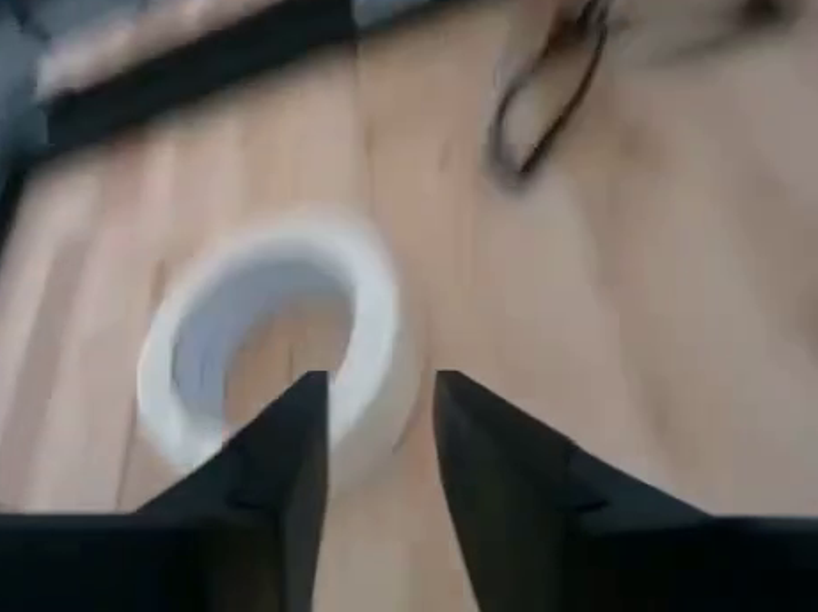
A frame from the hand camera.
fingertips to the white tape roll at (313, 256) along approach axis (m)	0.143
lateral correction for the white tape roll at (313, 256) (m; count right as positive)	-0.022
